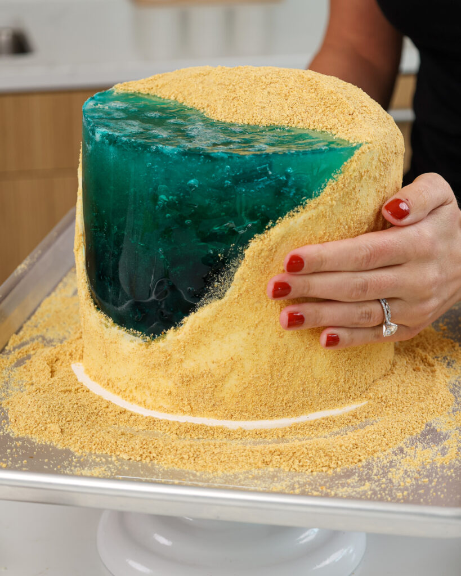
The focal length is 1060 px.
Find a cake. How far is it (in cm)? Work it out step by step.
Location: (222, 237)
Edge pixels: (184, 415), (262, 70)
Size in pixels = √((262 − 184)² + (415 − 70)²) = 354 px
True size ≈ 18.5 cm
Depth = focal length × true size / size in pixels = 1060 × 18.5 / 354 = 55.4 cm
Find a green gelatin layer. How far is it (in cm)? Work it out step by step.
Location: (184, 200)
Edge pixels: (87, 258), (326, 134)
Size in pixels = √((326 − 87)² + (258 − 134)²) = 269 px
True size ≈ 13.7 cm
Depth = focal length × true size / size in pixels = 1060 × 13.7 / 269 = 54.0 cm
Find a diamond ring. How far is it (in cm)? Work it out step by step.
Location: (388, 322)
Edge pixels: (383, 297), (390, 335)
Size in pixels = √((390 − 383)² + (335 − 297)²) = 39 px
True size ≈ 2.0 cm
Depth = focal length × true size / size in pixels = 1060 × 2.0 / 39 = 54.4 cm
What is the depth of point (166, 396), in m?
0.57
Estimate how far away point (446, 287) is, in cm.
56.9
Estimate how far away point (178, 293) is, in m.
0.55
